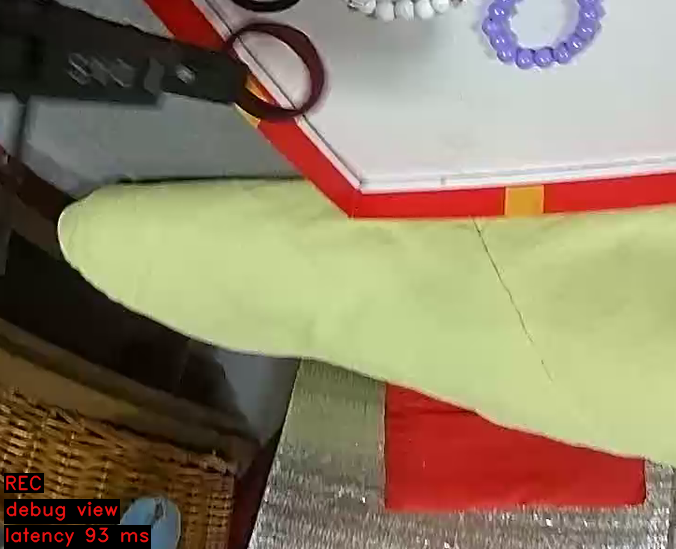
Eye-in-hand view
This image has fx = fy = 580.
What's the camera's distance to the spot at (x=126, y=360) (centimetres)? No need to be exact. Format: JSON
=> {"estimate_cm": 115}
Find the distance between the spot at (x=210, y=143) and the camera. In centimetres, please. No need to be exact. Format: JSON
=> {"estimate_cm": 42}
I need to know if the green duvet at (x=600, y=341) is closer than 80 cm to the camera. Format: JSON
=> {"estimate": true}
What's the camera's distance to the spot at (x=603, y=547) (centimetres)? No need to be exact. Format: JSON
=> {"estimate_cm": 77}
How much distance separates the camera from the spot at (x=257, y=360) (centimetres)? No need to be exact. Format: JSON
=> {"estimate_cm": 115}
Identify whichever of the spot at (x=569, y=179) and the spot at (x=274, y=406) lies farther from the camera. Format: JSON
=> {"estimate": "spot at (x=274, y=406)"}
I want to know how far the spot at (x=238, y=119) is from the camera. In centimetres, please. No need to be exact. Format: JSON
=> {"estimate_cm": 38}
